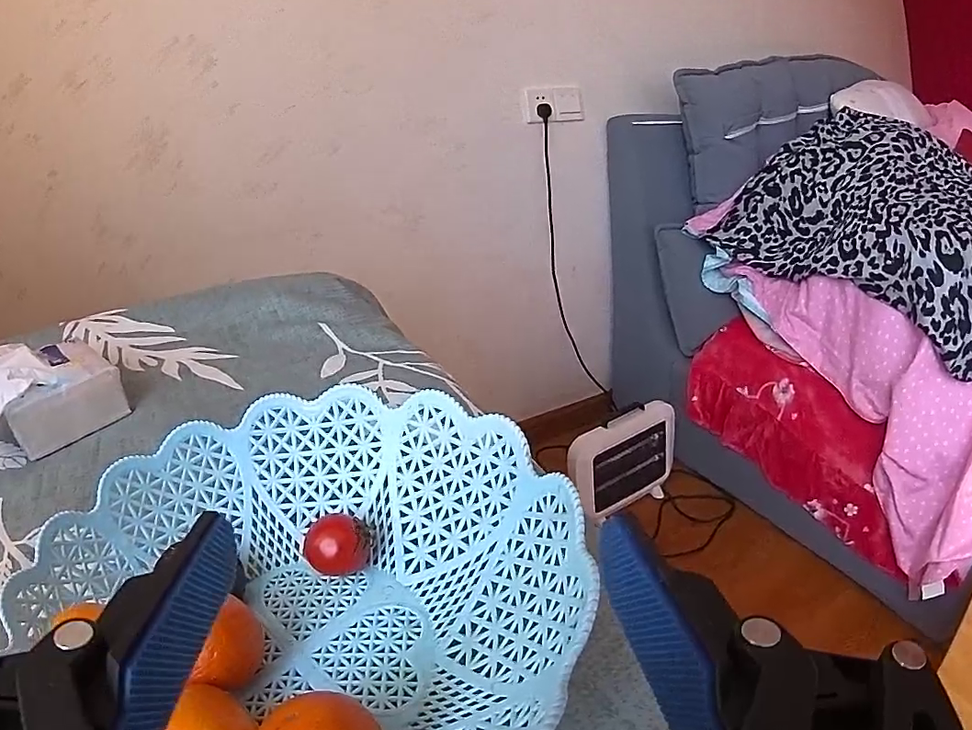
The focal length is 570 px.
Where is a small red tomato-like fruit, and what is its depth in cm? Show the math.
Location: (338, 539)
Opposite edges: (336, 514), (336, 575)
Span in pixels = 575 − 514 = 61 px
Actual span ≈ 2.5 cm
Distance from the camera = focal length × actual span ÷ span in pixels = 570 × 2.5 ÷ 61 = 23.4 cm
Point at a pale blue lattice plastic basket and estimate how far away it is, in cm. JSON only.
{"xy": [466, 621], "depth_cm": 18.9}
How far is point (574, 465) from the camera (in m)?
1.18
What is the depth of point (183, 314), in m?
0.54
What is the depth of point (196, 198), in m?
1.04
